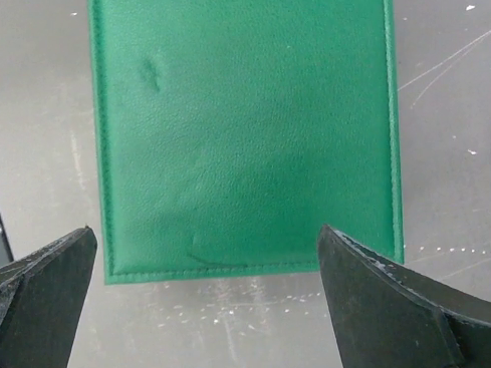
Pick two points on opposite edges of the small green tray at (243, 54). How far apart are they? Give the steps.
Real size ≈ 16.9 cm
Opposite edges: (95, 112), (395, 96)
Size in the image = √((395 - 95)² + (112 - 96)²) = 300 px
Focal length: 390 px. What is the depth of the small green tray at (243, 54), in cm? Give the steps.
Depth = focal length × real size / size in the image = 390 × 16.9 / 300 = 22.0 cm
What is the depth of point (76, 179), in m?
0.308
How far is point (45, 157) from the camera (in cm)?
30.7
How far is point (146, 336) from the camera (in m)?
0.313
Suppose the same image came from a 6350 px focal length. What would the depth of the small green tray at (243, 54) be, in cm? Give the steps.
Depth = focal length × real size / size in the image = 6350 × 16.9 / 300 = 357.7 cm
